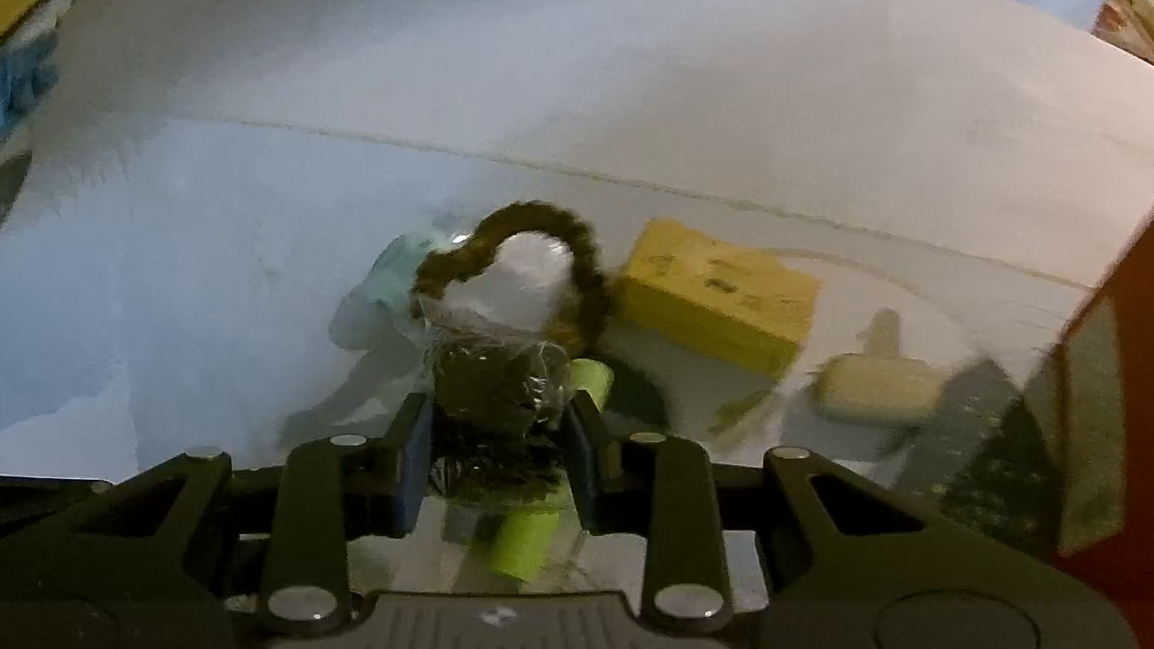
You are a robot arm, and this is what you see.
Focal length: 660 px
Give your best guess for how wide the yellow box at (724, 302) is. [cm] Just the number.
4.1
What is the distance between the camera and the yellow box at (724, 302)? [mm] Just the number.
220
